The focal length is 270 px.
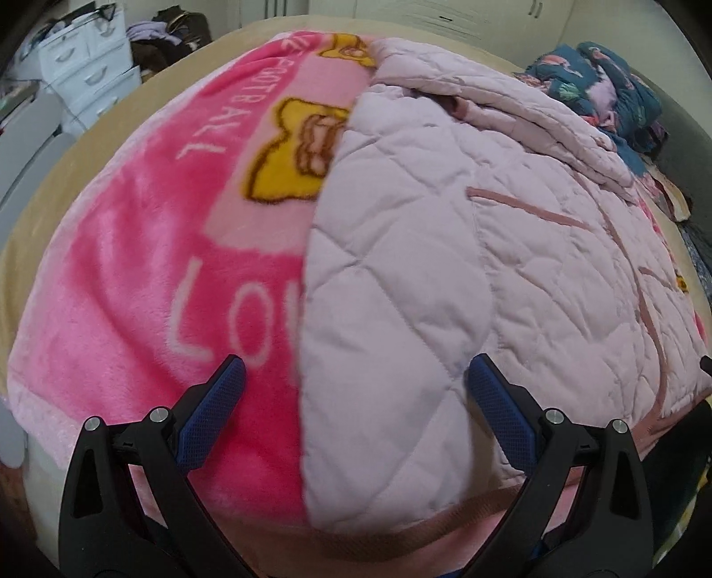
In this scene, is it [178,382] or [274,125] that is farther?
[274,125]

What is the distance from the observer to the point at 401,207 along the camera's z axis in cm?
14.8

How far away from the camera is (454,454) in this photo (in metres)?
0.082

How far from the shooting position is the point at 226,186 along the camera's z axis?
17.1cm

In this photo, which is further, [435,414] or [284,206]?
[284,206]

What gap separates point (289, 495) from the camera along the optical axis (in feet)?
0.271

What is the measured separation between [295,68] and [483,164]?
33.0 cm

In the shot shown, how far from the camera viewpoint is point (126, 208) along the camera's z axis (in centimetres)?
14.4

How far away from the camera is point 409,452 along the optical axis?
7.9 cm

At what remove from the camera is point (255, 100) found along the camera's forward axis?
24.3cm

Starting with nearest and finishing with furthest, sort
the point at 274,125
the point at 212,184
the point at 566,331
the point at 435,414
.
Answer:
the point at 435,414, the point at 566,331, the point at 212,184, the point at 274,125

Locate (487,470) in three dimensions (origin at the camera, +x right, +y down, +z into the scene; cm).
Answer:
(5.2, 7.5, 8.1)

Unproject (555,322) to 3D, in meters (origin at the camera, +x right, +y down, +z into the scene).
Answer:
(0.106, 0.021, 0.117)

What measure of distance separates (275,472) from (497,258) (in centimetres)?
14.9

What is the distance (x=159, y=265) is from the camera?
126mm

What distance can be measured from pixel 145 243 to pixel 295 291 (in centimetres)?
10.4

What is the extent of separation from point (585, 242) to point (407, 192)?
152mm
